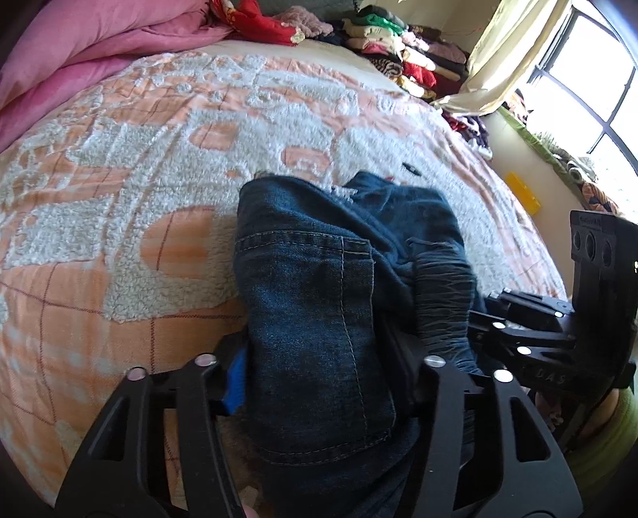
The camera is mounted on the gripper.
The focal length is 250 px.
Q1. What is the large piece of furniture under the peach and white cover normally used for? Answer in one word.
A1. Sleeping

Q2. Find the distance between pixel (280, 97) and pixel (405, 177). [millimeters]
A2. It's about 197 millimetres.

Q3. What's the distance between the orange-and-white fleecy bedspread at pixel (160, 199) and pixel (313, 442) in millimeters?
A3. I'd say 168 millimetres.

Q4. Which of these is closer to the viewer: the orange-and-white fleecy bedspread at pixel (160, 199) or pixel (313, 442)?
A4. Pixel (313, 442).

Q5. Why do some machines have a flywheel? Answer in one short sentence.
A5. A flywheel stores rotational energy and helps keep the machine's speed steady.

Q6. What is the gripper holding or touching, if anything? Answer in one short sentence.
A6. The grippers are holding a piece of dark blue denim clothing.

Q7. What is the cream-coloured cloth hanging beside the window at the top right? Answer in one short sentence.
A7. It is a curtain.

